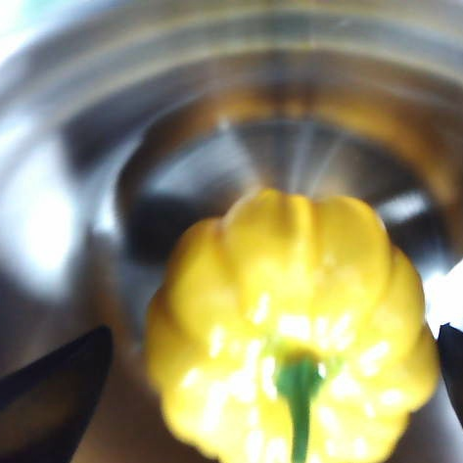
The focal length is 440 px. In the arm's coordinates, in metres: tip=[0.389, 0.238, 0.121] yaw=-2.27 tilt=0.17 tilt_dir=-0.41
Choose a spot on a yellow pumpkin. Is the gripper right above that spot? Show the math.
Yellow pumpkin: at (291, 383)
Where the gripper would land: (277, 339)
Offset right in the image ≈ 0.004 m
Offset up in the image ≈ 0.002 m
Image right, in the arm's axes = (cos(yaw), sin(yaw)) = (cos(-2.27), sin(-2.27)) = (-0.644, -0.765)
Image up, in the arm's axes = (-sin(yaw), cos(yaw)) = (0.765, -0.644)
Move = offset right × image right + offset up × image up = 0.004 × (-0.644, -0.765) + 0.002 × (0.765, -0.644) = (-0.001, -0.004) m
Target = tip + move = (0.389, 0.238) + (-0.001, -0.004) = (0.388, 0.234) m
Length of the move = √((-0.001)² + (-0.004)²) = 0.004 m
Lined up (within 0.02 m)? 0.004 < 0.02, so yes
